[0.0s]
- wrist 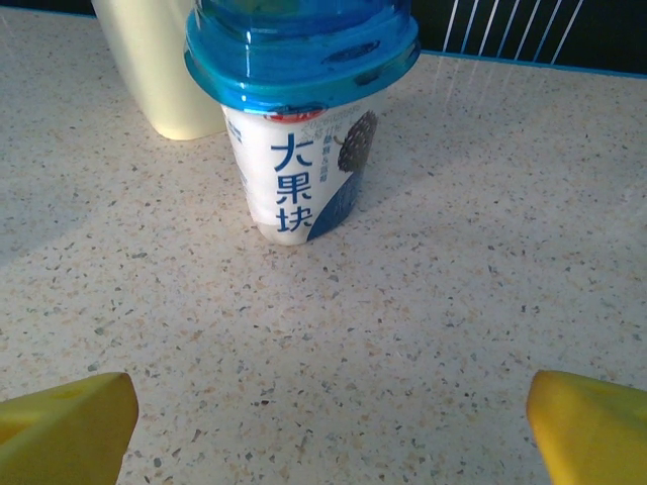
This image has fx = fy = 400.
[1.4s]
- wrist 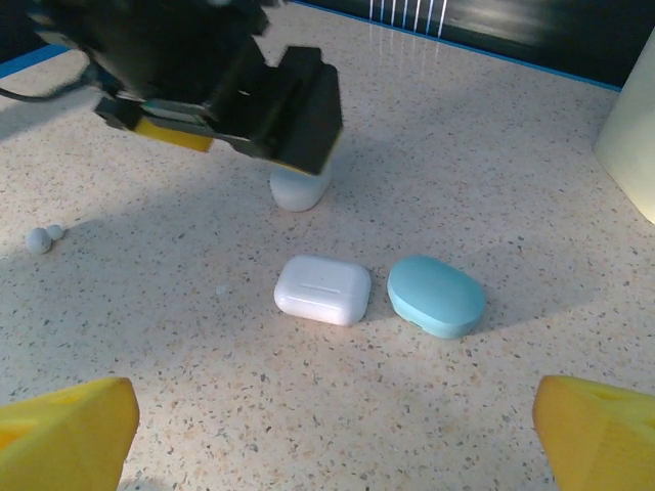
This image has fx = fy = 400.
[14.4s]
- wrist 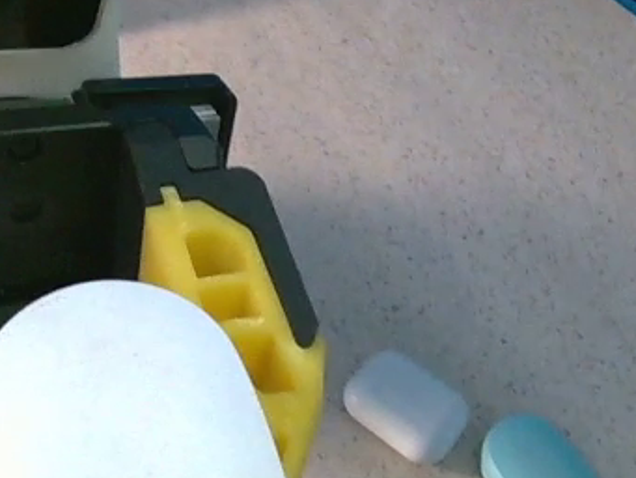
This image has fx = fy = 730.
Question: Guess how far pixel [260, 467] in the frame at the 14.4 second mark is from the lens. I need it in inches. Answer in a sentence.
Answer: Its depth is about 3.9 in.

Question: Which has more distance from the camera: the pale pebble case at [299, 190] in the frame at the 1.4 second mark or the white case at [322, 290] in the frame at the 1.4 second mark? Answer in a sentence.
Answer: The pale pebble case is the farther one.

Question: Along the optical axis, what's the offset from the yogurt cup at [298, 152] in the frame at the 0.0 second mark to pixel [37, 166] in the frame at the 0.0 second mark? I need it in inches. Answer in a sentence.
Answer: That's about 3.5 in.

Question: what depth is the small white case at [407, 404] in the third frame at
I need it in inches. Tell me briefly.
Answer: Approximately 14.4 in.

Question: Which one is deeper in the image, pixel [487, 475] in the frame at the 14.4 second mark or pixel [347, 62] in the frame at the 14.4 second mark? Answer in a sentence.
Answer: Pixel [347, 62] in the frame at the 14.4 second mark is the farther one.

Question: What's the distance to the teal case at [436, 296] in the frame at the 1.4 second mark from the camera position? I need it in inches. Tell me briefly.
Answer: About 9.3 in from the camera.

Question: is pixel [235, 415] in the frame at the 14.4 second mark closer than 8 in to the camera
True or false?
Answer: True.

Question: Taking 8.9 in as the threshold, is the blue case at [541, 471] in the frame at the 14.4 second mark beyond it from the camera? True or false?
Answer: True.

